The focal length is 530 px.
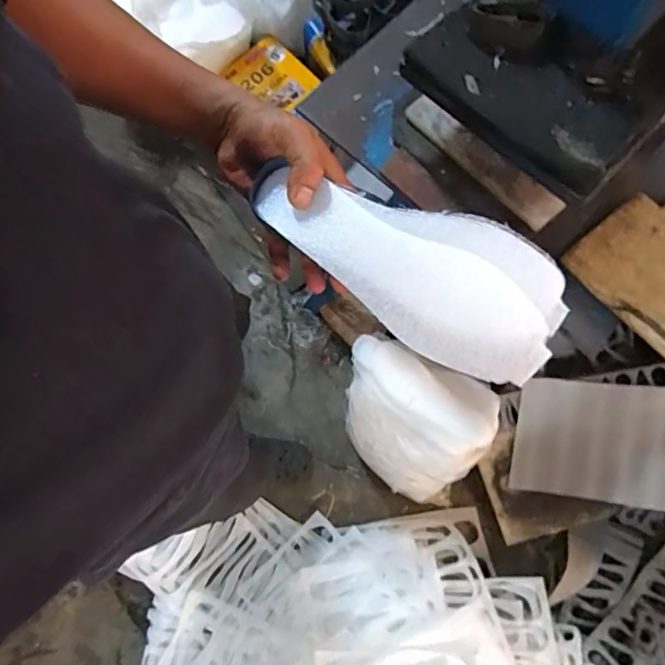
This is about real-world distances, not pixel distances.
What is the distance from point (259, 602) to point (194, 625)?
0.15 meters

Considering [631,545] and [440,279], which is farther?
[631,545]

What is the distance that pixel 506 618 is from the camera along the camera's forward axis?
3.608 feet

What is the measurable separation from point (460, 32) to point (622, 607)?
1.18 m

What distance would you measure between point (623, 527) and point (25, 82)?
1400mm

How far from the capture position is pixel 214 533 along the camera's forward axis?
4.183 feet

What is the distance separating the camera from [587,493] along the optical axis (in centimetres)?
121.9

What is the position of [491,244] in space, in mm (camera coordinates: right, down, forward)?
(121, -67, 404)

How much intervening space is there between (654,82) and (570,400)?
78.4 cm

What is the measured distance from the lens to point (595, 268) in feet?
2.11

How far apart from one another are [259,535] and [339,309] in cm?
57.1

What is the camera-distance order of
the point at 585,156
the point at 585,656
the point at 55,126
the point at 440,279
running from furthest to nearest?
the point at 585,656 > the point at 585,156 > the point at 440,279 > the point at 55,126

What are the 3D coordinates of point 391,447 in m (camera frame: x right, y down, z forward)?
(0.121, 0.236, 1.095)

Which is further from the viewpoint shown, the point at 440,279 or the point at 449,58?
the point at 449,58

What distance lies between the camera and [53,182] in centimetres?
32.7

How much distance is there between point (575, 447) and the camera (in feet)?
4.04

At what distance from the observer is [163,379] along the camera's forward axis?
1.188 feet

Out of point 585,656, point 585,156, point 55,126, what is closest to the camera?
point 55,126

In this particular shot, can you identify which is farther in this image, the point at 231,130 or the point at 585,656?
the point at 585,656

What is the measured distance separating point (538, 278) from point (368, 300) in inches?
5.10

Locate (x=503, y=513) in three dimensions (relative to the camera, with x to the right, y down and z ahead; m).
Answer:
(0.408, 0.432, 1.277)

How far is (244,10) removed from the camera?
1.28 m

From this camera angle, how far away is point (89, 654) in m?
1.20
